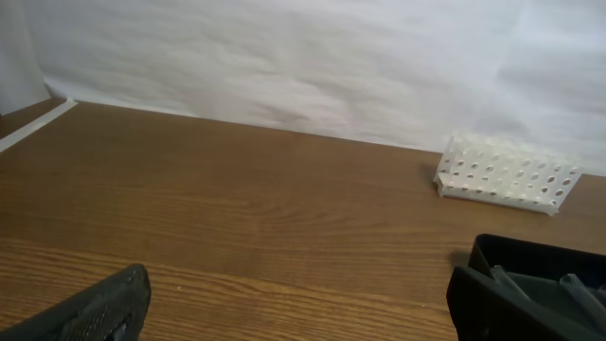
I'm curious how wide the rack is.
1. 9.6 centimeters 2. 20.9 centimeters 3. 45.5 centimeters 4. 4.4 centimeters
1. 9.6 centimeters
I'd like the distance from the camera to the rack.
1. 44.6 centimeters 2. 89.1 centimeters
1. 44.6 centimeters
